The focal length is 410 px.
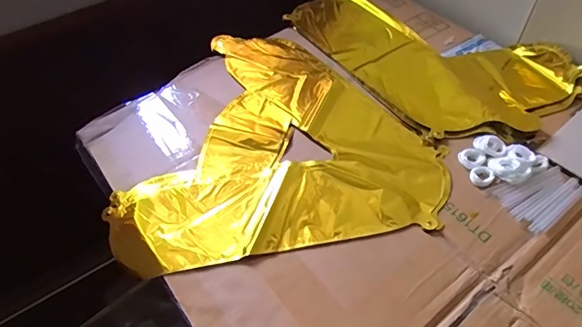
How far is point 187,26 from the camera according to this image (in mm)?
1012

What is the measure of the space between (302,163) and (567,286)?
0.291m

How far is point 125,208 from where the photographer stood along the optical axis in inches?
18.52

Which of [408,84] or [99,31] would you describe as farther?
[99,31]

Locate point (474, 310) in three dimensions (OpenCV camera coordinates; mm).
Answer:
(169, 135, 379)

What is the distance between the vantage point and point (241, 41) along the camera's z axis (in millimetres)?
665

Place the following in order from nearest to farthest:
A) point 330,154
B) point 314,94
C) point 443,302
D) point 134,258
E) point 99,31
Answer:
1. point 443,302
2. point 134,258
3. point 330,154
4. point 314,94
5. point 99,31

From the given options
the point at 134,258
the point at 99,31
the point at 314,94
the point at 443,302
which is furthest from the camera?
the point at 99,31

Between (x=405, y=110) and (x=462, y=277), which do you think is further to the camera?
(x=405, y=110)

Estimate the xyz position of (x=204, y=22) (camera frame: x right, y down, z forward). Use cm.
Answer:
(-22.3, -36.3, 106.2)

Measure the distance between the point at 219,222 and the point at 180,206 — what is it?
0.054 metres

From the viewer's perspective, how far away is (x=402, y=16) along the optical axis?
69.9 cm

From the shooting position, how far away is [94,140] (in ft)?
1.819

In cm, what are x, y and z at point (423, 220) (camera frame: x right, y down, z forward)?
(14.0, 6.0, 43.4)

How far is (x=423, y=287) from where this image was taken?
39.2 centimetres

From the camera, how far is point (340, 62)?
61.3cm

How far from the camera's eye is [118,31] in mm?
837

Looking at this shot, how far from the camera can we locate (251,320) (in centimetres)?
38.2

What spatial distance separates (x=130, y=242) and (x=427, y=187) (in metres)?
0.333

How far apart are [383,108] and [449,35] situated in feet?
0.706

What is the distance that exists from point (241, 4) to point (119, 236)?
88.1cm

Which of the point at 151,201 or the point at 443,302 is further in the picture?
the point at 151,201

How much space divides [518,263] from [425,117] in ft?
0.687
